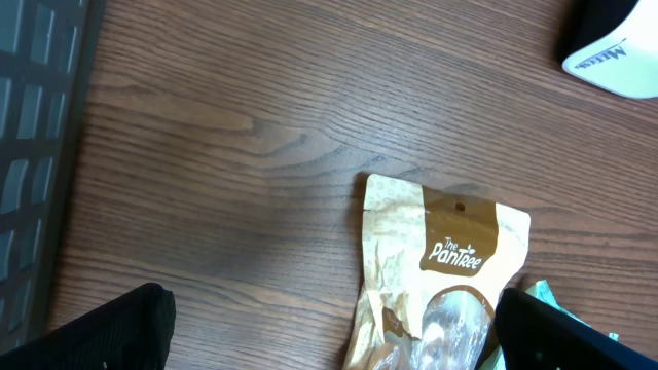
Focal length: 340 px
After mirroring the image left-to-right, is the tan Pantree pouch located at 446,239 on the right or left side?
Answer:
Left
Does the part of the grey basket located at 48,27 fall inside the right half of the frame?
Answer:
No
